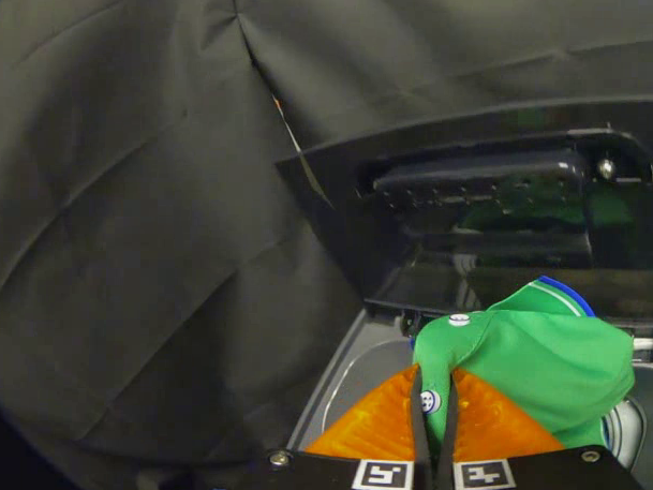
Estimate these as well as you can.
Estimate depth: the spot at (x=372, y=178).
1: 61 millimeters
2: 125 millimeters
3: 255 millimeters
3
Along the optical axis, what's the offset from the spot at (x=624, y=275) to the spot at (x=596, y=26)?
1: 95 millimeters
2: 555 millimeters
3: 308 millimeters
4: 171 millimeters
4
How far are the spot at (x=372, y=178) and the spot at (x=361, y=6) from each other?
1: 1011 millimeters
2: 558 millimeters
2
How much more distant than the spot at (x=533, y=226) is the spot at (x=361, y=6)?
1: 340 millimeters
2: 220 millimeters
1
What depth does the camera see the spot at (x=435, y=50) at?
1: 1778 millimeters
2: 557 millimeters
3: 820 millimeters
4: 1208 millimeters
2
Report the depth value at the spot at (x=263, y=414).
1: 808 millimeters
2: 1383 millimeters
1
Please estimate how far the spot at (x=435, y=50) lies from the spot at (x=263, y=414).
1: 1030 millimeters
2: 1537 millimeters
1
